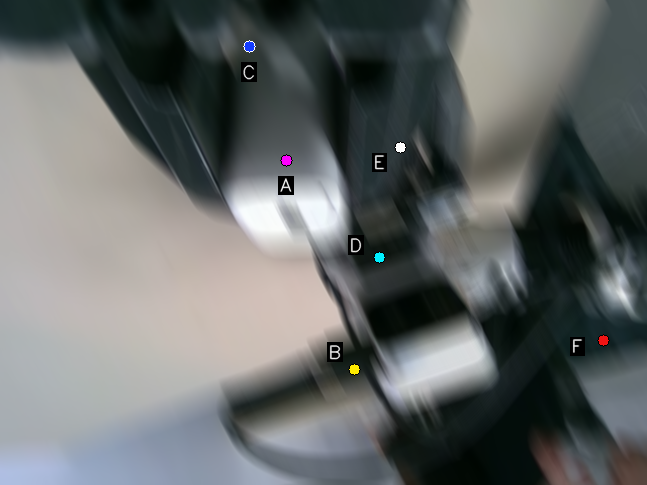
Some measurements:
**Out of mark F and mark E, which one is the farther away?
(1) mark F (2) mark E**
(1) mark F

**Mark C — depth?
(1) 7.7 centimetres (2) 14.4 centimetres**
(1) 7.7 centimetres

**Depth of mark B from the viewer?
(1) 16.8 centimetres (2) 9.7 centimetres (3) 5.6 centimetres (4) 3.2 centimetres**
(1) 16.8 centimetres

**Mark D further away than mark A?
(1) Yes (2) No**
(1) Yes

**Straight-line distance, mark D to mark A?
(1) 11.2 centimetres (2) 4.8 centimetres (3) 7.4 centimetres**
(1) 11.2 centimetres

